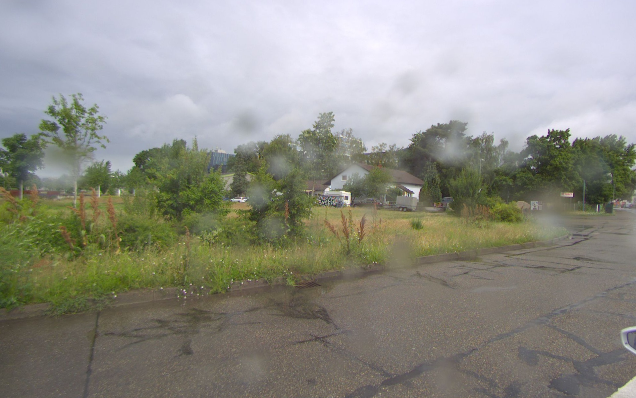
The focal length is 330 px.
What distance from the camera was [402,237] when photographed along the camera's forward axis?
1038 cm

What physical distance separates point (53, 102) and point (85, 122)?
4.50ft

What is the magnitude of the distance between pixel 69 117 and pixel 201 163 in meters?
8.47

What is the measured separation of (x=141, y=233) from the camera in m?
6.78

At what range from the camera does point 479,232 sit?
11.4 meters

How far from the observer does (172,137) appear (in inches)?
1520

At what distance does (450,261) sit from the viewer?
8465mm

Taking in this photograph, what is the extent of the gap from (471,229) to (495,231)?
1.04 metres

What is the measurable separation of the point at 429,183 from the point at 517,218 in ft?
84.1

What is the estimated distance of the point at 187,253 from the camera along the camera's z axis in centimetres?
573

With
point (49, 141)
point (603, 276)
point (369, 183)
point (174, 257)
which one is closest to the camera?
point (174, 257)

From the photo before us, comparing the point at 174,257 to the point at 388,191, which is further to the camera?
the point at 388,191

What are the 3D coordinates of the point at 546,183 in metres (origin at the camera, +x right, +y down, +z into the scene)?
(26.08, -2.00, 37.62)

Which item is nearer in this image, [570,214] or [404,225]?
[404,225]

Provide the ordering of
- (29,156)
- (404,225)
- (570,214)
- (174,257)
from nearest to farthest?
1. (174,257)
2. (404,225)
3. (29,156)
4. (570,214)

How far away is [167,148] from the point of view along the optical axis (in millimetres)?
37266

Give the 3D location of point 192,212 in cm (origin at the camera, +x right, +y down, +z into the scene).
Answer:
(-363, 31, 926)

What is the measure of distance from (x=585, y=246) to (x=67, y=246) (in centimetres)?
1466

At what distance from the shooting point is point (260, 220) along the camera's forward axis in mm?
9299

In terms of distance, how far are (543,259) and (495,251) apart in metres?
1.63

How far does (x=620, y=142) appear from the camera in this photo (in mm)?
59410

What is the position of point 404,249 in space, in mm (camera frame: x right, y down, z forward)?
(2224, 1230, 8651)

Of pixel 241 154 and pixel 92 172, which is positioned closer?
pixel 92 172
